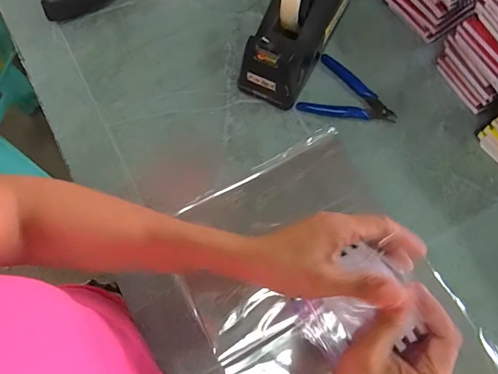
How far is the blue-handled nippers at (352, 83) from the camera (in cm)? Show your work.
Endpoints: (296, 105), (395, 118)
Real span: about 13.1 cm
Span in pixels = sqrt((395 - 296)^2 + (118 - 105)^2) = 100 px
Focal length: about 390 px
Depth = focal length * real span / span in pixels = 390 * 13.1 / 100 = 51.1 cm
